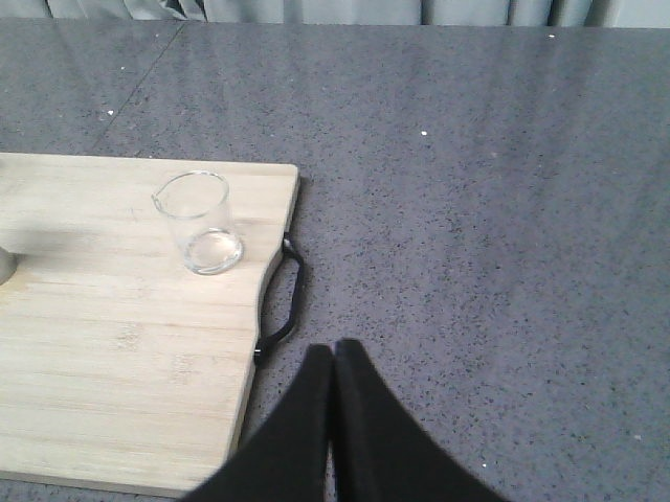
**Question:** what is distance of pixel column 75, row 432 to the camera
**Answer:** 29.1 cm

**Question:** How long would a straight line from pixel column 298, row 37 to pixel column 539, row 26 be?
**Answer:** 31.0 cm

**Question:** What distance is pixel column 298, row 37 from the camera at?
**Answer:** 66.7 cm

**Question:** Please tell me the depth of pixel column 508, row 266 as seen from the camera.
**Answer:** 38.9 cm

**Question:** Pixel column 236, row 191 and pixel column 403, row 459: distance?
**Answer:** 38.0 cm

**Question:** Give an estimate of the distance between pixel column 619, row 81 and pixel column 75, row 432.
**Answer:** 60.3 cm

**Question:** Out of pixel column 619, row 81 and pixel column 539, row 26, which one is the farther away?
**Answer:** pixel column 539, row 26

